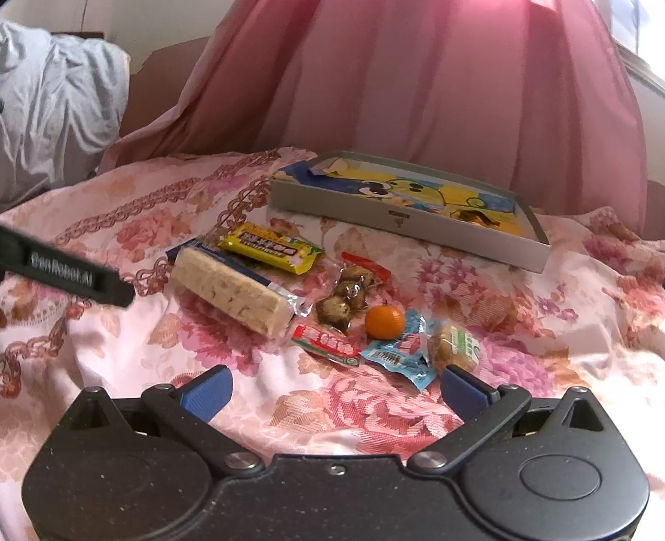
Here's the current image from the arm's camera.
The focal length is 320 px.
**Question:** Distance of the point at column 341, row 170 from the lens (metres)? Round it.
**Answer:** 0.57

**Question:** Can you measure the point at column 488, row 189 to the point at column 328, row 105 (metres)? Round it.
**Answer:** 0.40

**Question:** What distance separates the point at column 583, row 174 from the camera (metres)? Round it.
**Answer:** 0.45

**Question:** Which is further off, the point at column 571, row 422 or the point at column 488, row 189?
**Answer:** point at column 488, row 189

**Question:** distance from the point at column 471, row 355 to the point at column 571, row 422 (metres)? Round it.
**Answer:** 0.19

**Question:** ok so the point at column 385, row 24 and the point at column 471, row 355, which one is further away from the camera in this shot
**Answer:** point at column 385, row 24

